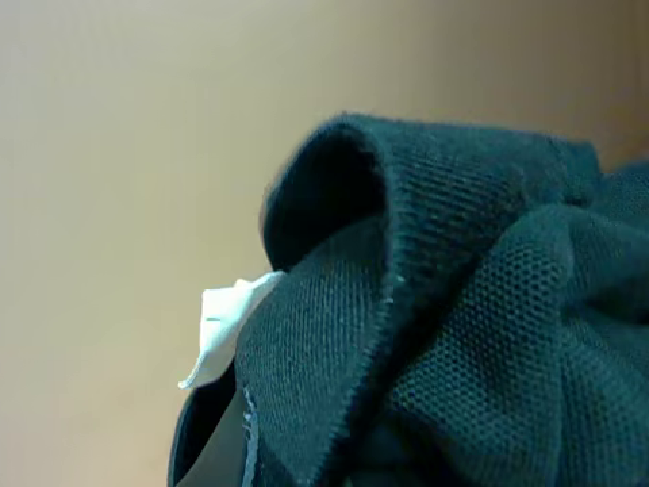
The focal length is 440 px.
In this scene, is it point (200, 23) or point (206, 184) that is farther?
point (206, 184)

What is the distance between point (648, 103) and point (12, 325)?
626 mm

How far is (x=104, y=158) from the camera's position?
0.991 feet

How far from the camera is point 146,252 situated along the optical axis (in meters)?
0.36

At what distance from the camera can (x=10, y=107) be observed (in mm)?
264

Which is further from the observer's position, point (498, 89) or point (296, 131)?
point (498, 89)

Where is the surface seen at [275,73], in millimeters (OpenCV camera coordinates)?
(-35, -119, 305)

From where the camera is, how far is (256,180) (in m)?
0.35

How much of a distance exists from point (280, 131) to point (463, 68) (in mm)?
153

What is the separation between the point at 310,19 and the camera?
291 millimetres

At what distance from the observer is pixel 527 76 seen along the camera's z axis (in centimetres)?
37.5

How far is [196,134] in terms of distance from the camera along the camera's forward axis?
1.028ft

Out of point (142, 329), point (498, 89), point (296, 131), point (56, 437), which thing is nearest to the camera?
point (296, 131)

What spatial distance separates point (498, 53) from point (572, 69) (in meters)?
0.08

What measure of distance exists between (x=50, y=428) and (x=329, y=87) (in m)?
0.46

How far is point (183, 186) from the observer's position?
33.4 cm

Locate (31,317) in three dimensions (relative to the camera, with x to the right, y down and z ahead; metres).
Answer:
(-0.252, 0.063, 0.362)
